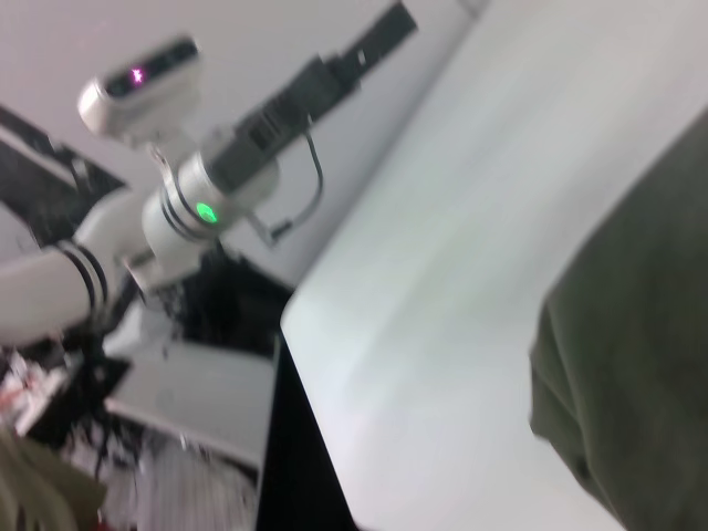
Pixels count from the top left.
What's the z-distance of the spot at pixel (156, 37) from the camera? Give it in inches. ~30.1 inches
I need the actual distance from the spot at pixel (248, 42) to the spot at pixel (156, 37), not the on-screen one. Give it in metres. ~0.102 metres
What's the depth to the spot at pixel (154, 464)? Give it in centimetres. ~253.6 centimetres
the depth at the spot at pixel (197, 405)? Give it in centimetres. ~154.7 centimetres
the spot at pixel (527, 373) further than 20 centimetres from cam yes
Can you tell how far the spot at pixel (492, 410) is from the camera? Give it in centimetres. ~42.0 centimetres
